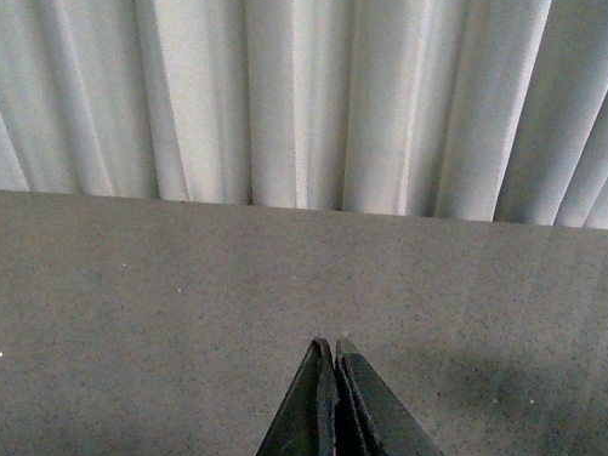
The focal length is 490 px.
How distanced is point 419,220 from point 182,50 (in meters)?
0.378

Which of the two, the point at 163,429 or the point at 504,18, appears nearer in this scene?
the point at 163,429

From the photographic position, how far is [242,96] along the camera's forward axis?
2.054 feet

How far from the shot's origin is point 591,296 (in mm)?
530

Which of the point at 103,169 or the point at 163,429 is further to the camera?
the point at 103,169

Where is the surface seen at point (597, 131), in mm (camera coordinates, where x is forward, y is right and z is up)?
(593, 350, 115)

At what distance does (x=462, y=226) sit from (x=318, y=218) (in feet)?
0.647

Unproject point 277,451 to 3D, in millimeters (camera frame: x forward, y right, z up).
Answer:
(66, -4, -31)

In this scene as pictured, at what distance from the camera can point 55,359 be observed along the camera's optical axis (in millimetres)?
421

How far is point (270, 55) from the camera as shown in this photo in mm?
567

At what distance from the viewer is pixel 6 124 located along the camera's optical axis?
0.657m

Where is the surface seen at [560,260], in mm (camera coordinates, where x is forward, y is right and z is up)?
(596, 311, -40)

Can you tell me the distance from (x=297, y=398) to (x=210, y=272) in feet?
1.598

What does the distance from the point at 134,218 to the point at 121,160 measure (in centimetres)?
8.5

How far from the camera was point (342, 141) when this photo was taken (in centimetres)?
65.4

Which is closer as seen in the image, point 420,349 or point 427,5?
point 420,349

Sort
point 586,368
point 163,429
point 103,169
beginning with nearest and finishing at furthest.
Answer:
point 163,429
point 586,368
point 103,169

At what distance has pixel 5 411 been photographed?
0.368m

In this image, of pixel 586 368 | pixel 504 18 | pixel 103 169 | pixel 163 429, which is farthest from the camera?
pixel 103 169

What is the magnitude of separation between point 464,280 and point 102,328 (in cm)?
39.0

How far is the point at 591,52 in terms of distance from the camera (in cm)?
54.1

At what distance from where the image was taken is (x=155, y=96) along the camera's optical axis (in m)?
0.600

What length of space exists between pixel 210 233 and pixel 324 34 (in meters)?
0.282
